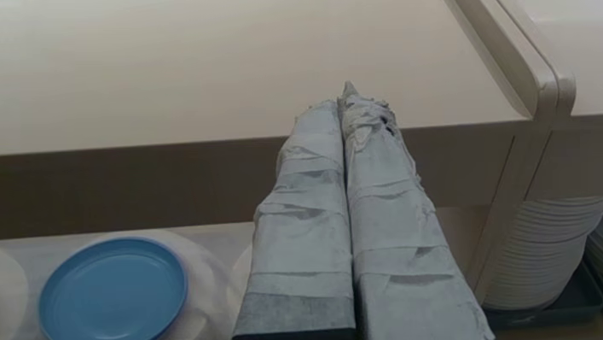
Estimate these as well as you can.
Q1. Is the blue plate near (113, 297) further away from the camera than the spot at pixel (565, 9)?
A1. Yes.

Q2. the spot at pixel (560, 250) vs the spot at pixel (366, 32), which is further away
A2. The spot at pixel (560, 250).

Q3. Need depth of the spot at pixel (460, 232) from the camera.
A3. ~53.7 centimeters.

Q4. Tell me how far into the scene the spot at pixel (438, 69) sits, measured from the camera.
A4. ~43.2 centimeters.

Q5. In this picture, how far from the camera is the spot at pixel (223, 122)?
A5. ~38.5 centimeters.

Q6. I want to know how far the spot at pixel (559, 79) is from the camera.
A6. ~38.4 centimeters.

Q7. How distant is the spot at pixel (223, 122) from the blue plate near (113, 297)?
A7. ~45.9 centimeters.

